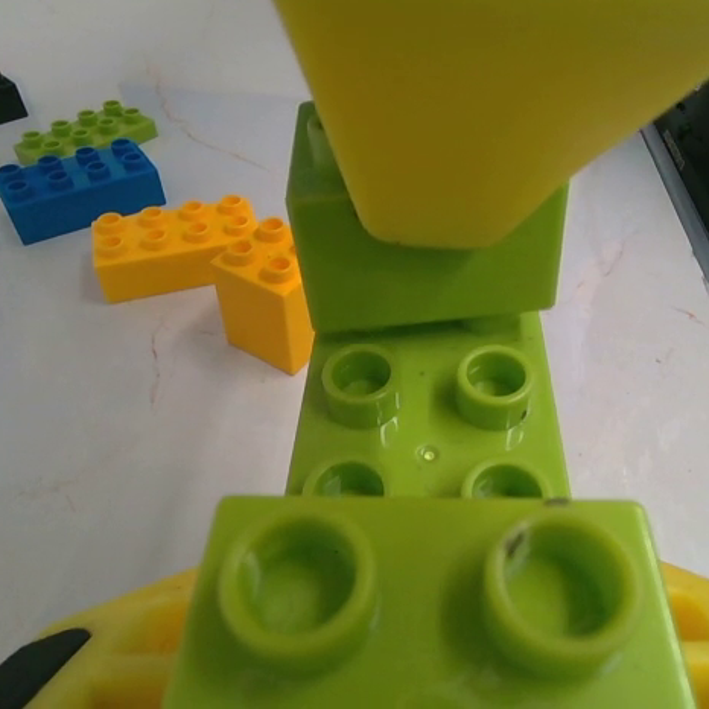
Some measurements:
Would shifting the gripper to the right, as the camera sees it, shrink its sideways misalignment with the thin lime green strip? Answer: no
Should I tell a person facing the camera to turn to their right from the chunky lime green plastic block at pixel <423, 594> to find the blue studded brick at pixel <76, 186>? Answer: yes
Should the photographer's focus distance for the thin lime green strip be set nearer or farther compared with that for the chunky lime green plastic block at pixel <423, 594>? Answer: farther
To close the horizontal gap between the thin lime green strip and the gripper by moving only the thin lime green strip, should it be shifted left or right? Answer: right
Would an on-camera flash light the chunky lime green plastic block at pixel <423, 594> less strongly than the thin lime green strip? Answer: no
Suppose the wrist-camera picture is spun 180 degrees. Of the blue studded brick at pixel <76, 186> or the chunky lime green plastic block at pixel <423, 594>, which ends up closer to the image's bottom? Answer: the blue studded brick
